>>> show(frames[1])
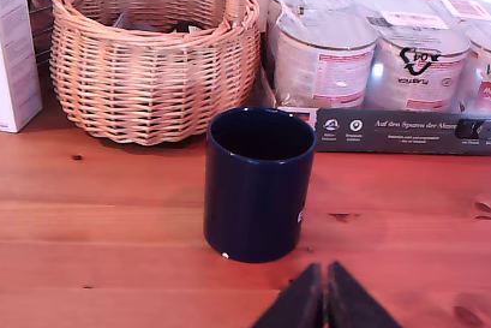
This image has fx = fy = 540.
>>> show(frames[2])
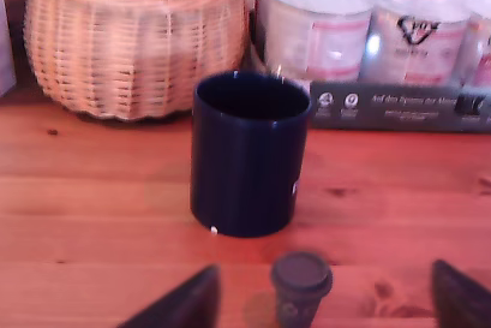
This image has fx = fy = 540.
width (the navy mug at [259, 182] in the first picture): 0.076m
